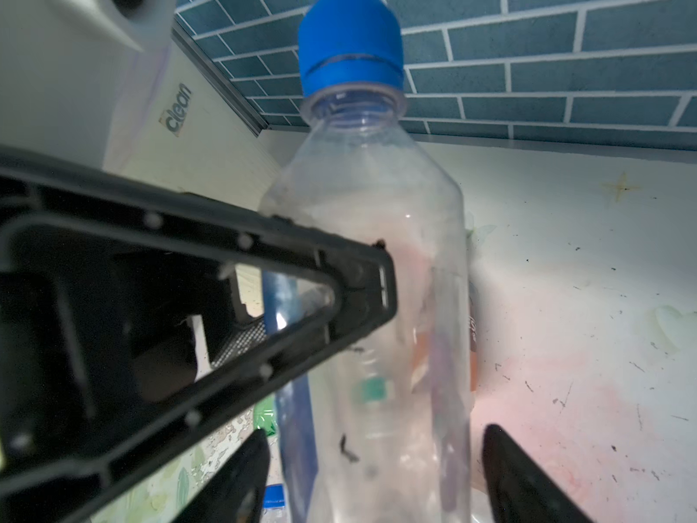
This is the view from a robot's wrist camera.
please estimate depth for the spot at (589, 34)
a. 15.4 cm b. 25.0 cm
b
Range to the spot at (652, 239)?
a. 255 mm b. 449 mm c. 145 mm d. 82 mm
a
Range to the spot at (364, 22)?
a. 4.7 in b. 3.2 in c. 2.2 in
b
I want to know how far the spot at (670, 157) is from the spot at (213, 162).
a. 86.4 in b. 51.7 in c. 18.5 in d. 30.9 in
c
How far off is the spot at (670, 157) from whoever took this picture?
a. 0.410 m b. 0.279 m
b
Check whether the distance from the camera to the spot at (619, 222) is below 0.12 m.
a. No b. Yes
a
